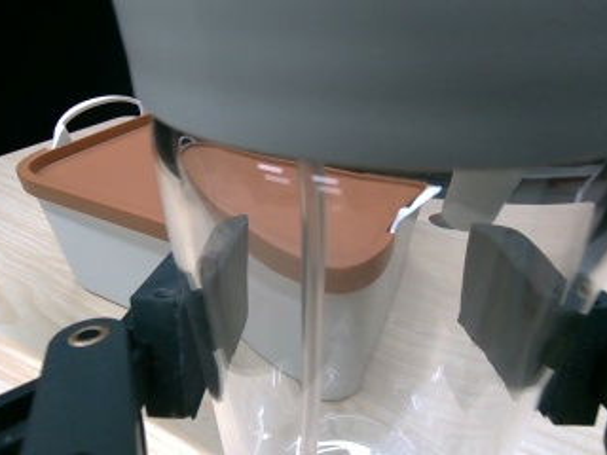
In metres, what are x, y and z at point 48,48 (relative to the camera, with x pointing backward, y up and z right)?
(-0.929, 0.400, -0.567)

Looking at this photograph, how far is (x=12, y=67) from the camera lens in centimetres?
89.8

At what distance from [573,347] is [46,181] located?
28.3 cm

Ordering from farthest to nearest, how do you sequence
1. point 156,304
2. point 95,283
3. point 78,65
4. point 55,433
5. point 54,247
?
point 78,65, point 54,247, point 95,283, point 156,304, point 55,433

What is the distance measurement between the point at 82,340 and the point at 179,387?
0.062 feet

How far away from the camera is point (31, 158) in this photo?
0.934 feet

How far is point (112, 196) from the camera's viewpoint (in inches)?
10.17

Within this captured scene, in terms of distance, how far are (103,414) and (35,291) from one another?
0.321 metres

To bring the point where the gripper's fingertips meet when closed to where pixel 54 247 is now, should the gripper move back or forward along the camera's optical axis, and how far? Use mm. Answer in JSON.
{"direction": "forward", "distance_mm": 252}

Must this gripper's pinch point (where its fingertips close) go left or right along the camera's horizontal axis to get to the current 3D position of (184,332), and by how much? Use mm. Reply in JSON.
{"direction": "left", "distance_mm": 33}

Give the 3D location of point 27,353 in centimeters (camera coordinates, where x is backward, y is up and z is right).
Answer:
(-26.7, -8.1, -17.6)

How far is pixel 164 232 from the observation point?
22.1 centimetres

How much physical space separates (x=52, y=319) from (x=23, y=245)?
0.374 ft

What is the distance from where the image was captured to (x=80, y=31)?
3.140 ft

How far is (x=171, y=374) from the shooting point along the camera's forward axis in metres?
0.075

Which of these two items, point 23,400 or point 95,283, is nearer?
point 23,400

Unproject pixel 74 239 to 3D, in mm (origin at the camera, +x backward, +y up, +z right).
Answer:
(-278, -8, -152)

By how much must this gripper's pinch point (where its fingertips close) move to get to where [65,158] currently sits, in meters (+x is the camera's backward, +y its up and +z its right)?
(-0.189, 0.056, -0.184)

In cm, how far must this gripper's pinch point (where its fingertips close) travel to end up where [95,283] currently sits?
25.1

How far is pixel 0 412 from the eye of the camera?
0.063 m

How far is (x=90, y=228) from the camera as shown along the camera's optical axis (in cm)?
26.0

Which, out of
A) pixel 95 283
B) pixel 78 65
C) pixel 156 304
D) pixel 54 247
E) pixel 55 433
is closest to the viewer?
pixel 55 433

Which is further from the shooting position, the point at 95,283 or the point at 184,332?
the point at 95,283

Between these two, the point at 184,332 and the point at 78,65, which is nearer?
the point at 184,332

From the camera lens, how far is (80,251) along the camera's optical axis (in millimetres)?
283

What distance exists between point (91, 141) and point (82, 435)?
1.037 feet
